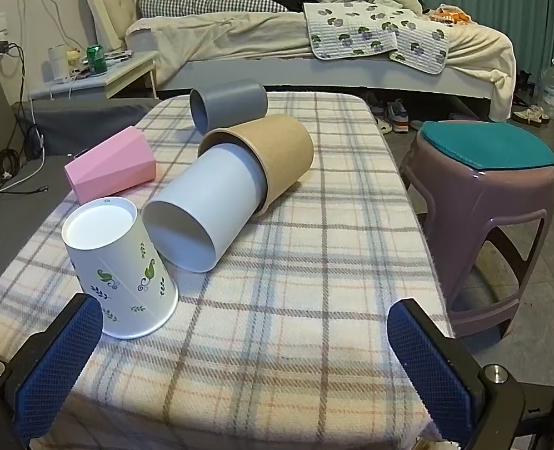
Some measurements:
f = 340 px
How much distance separates the camera from the pink faceted cup located at <111, 168>? (Unit: centimeters) Return JSON.
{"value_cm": 33.1}

How much distance separates the camera from the tan cup located at <275, 154>? (Unit: centimeters) Return JSON.
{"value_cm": 29.4}

How much distance separates the camera from the light grey cup located at <208, 209>? (Unit: centimeters) Return JSON.
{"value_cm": 24.0}

How much distance separates the camera from the teal cushion located at <489, 145>? (Unit: centimeters) Return JSON.
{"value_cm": 54.4}

How much distance separates the camera from the dark grey cup located at <228, 104>? (Unit: centimeters) Return JSON.
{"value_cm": 45.1}

How much distance separates the camera from the plaid-covered table located at <275, 326>? (Unit: centimeters) Return JSON.
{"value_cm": 23.1}

how far is the light grey cup located at <208, 209> from pixel <240, 355> in real life
(Unit: centimeters) Return JSON.
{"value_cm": 10.4}

At what distance from the camera does pixel <271, 53> appear? (Unit: centimeters) Return JSON.
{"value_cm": 139.2}

